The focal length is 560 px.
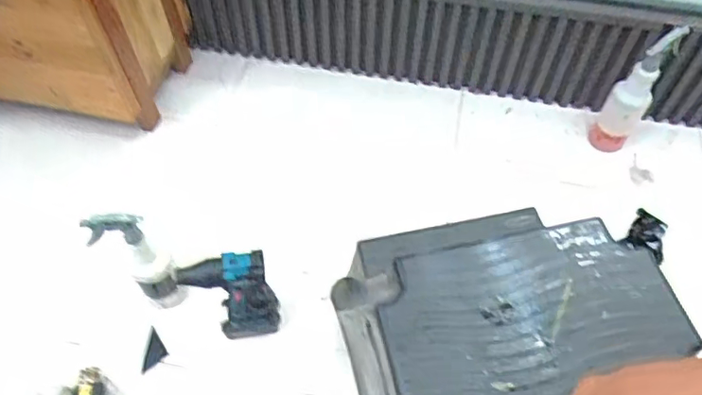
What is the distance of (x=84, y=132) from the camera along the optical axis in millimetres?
1512

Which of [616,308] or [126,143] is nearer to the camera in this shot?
[616,308]

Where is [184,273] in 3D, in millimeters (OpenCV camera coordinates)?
(-274, 126, 920)

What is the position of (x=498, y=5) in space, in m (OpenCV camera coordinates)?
(0.308, -0.403, 1.167)

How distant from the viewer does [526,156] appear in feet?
4.489

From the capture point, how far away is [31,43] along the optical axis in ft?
4.034

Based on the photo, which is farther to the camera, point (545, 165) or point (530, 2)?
point (545, 165)

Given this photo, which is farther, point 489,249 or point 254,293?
point 254,293

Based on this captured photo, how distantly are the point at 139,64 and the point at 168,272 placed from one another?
1.968ft

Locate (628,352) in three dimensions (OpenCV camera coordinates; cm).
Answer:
(34.4, 19.3, 69.2)

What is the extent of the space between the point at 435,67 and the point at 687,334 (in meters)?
0.881

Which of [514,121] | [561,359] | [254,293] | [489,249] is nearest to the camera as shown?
[561,359]

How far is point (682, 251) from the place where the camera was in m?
1.479

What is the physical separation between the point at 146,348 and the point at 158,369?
53mm

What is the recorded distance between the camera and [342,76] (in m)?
1.564

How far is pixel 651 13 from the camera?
116.2 centimetres

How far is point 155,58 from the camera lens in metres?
1.453

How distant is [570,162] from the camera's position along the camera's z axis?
4.558ft

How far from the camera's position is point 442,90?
1514 millimetres

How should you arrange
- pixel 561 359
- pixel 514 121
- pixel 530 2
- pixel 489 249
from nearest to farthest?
pixel 561 359 → pixel 489 249 → pixel 530 2 → pixel 514 121

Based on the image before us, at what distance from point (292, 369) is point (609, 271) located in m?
0.607

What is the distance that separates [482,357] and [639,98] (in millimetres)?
762

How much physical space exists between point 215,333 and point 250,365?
3.70 inches
